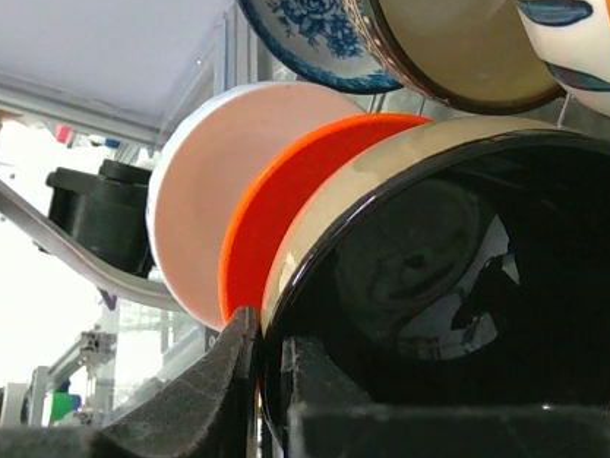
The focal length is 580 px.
Work out how far the spot at pixel <63, 91> is from the camera's viewpoint.
A. 163.8 centimetres
B. 240.9 centimetres
C. 111.4 centimetres
D. 75.8 centimetres
D
what's the real distance the spot at pixel <584, 70> to the spot at pixel <462, 240>
A. 1.7 centimetres
B. 6.9 centimetres
C. 3.5 centimetres
B
Depth estimate for the spot at pixel <521, 208>, please.
A. 52.7 centimetres
B. 92.2 centimetres
C. 30.1 centimetres
D. 17.2 centimetres
D
Find the distance between the spot at pixel <462, 240> and the camera.
A. 12.4 centimetres
B. 18.1 centimetres
B
As seen in the photo, which lies farther from the camera: the spot at pixel <580, 161> or the spot at pixel <443, 296>?
A. the spot at pixel <580, 161>
B. the spot at pixel <443, 296>
B
the depth at the spot at pixel <594, 389>?
A. 16.3 centimetres
B. 9.2 centimetres
A
